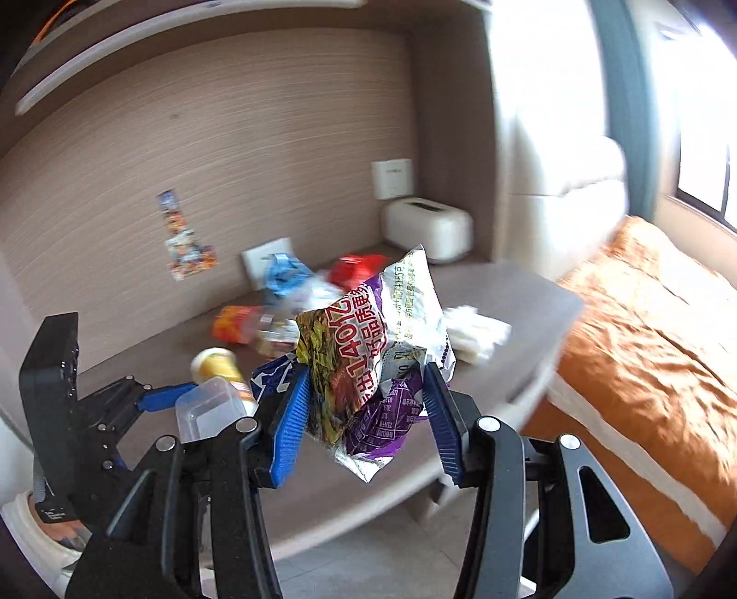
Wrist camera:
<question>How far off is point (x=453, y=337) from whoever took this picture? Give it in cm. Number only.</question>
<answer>31.9</answer>
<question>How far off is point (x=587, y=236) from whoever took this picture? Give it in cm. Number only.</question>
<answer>80.3</answer>
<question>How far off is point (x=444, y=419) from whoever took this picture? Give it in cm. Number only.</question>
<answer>8.2</answer>
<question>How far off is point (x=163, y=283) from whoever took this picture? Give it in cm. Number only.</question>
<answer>41.2</answer>
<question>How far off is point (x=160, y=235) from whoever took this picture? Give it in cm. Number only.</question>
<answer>37.5</answer>
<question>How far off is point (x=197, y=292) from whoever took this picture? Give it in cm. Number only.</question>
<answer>45.9</answer>
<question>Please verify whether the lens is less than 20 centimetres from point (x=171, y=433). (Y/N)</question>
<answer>N</answer>
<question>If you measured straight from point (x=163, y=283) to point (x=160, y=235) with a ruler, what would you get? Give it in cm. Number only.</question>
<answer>8.9</answer>
